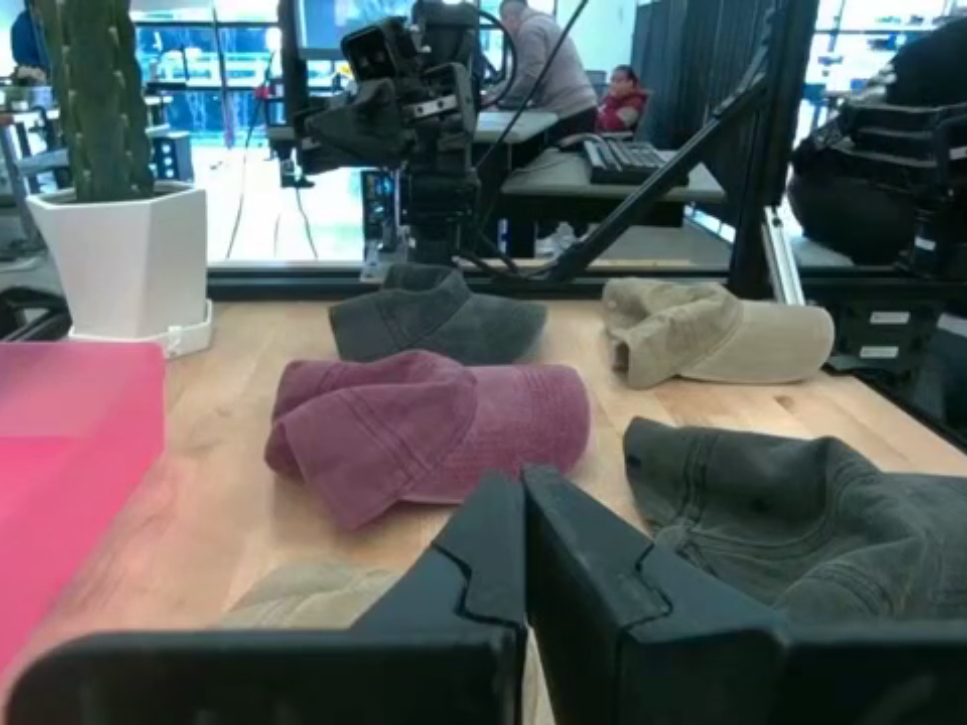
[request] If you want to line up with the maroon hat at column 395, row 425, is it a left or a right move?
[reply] Left
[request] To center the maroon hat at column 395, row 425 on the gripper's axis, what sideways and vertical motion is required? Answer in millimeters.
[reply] 43 millimeters left, 102 millimeters down
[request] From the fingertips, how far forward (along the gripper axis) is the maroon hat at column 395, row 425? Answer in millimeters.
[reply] About 241 millimeters
